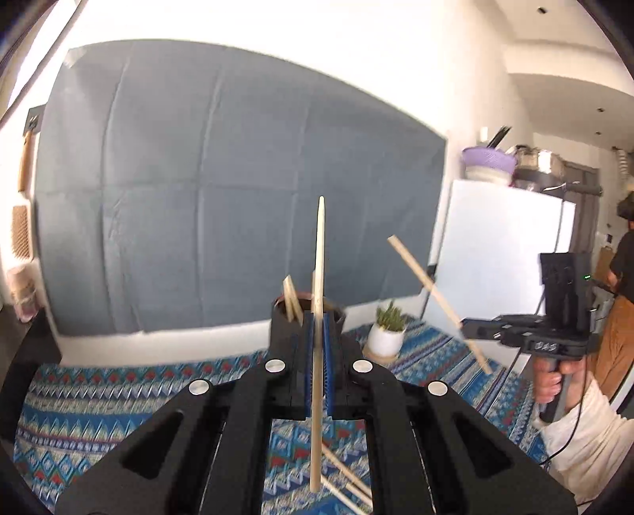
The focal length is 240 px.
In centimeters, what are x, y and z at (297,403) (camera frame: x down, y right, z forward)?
(4.5, -0.6, 6.6)

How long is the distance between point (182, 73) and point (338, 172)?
0.420m

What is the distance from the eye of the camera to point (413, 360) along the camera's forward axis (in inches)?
19.45

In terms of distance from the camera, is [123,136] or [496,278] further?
[496,278]

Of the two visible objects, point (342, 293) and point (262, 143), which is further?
point (342, 293)

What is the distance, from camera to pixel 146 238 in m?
0.376

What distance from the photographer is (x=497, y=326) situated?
188 mm

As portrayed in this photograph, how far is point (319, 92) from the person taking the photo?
464 mm

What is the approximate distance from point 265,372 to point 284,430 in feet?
0.985

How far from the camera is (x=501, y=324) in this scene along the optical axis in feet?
0.619

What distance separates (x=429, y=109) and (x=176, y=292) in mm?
921

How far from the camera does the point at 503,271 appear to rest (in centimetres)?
67.6

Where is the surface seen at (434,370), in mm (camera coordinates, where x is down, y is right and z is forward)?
(250, 265, 461)

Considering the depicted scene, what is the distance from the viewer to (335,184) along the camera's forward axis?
0.561m

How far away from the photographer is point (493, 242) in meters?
0.706

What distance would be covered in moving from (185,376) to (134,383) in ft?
0.324

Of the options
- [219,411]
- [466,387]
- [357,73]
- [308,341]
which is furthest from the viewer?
[357,73]

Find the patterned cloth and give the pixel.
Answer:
[119, 396]

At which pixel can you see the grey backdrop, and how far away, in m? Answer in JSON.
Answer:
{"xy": [198, 178], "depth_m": 0.398}
